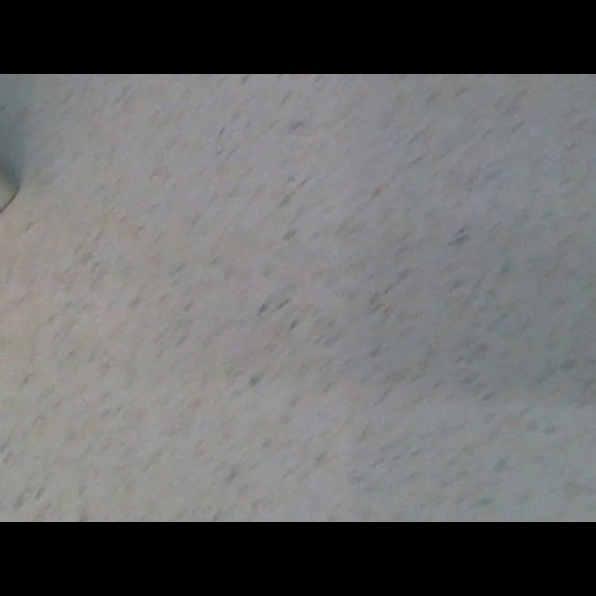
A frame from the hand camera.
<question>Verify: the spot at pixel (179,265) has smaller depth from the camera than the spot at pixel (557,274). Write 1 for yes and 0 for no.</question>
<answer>0</answer>
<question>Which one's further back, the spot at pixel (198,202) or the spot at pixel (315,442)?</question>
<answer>The spot at pixel (198,202) is further.</answer>
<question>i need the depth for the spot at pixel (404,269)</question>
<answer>Estimated at 27.6 cm.</answer>
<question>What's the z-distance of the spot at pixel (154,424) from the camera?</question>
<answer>27.7 cm.</answer>
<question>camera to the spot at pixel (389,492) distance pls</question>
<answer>24.2 cm, roughly.</answer>
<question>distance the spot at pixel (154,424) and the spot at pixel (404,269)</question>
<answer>The distance is about 12.1 cm.</answer>
